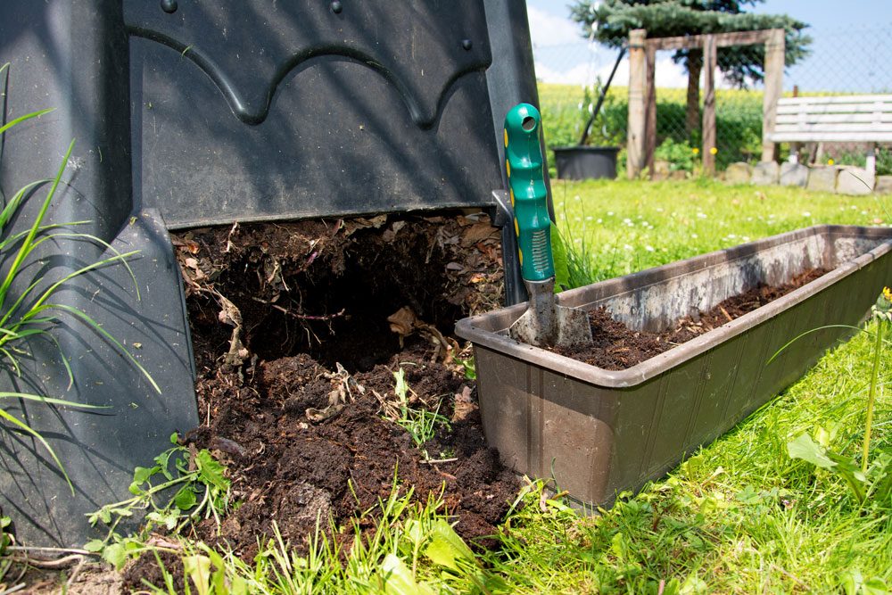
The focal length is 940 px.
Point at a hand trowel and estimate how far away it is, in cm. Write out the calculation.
Pixel: (535, 237)
Opposite edges: (516, 105), (553, 344)
Size in the image = √((553 - 516)² + (344 - 105)²) = 242 px
Actual size ≈ 23.5 cm
Depth = focal length × actual size / size in the image = 940 × 23.5 / 242 = 91.3 cm
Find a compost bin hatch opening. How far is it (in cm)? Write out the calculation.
Pixel: (322, 291)
Opposite edges: (188, 301), (448, 285)
Size in the image = √((448 - 188)² + (301 - 285)²) = 260 px
Actual size ≈ 27.7 cm
Depth = focal length × actual size / size in the image = 940 × 27.7 / 260 = 100.1 cm
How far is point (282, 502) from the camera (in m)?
0.864
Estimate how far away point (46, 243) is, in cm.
83.9
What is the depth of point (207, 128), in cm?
88.3
